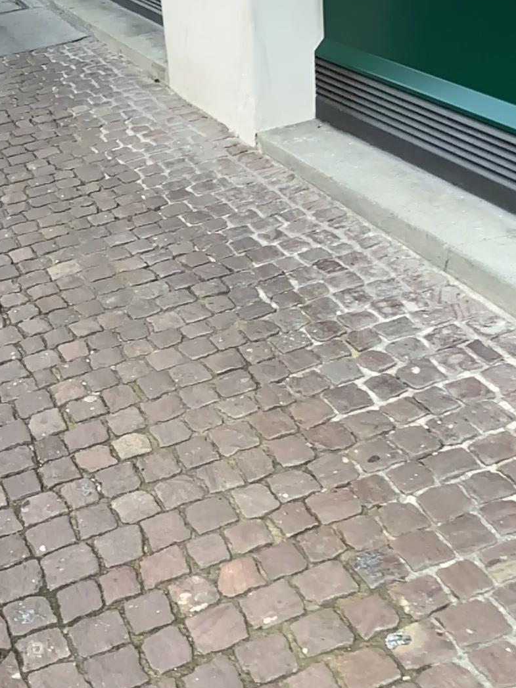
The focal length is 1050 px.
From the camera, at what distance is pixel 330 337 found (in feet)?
9.51

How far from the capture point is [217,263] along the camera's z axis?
3.36m

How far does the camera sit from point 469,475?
7.67 feet

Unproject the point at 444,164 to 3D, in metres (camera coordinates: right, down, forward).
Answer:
(0.61, -0.59, 3.49)

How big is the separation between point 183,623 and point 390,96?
88.9 inches

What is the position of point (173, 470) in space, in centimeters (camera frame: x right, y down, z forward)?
(-20, 30, 245)

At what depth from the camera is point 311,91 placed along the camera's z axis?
165 inches

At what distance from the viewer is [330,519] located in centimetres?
225

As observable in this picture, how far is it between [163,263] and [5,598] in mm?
1502

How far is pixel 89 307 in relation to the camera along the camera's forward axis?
3.17 meters

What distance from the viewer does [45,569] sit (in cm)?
220

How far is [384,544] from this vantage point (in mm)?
2172

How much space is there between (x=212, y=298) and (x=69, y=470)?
34.0 inches

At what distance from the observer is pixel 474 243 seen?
3.12m

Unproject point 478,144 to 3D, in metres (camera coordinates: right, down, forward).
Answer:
(0.68, -0.61, 3.30)
